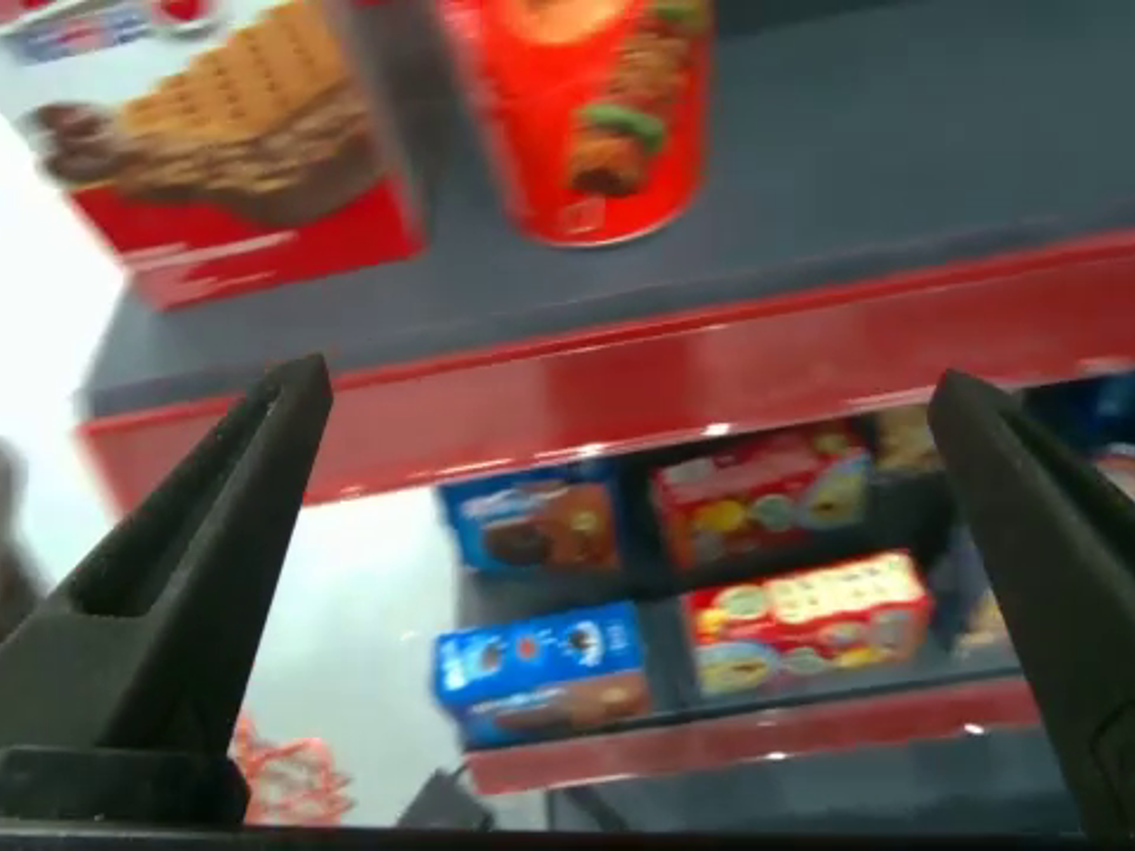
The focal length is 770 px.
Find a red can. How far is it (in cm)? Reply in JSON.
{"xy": [585, 69], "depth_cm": 20.3}
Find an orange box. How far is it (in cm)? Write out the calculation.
Pixel: (786, 627)
Edge pixels: (694, 647), (930, 600)
Span in pixels = √((930 − 694)² + (647 − 600)²) = 241 px
Real span ≈ 15.5 cm
Distance = focal length × real span / span in pixels = 770 × 15.5 / 241 = 49.5 cm
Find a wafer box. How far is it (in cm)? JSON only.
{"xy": [228, 119], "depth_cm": 21.4}
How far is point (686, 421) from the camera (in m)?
0.240
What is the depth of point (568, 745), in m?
0.542
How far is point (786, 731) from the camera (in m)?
0.546
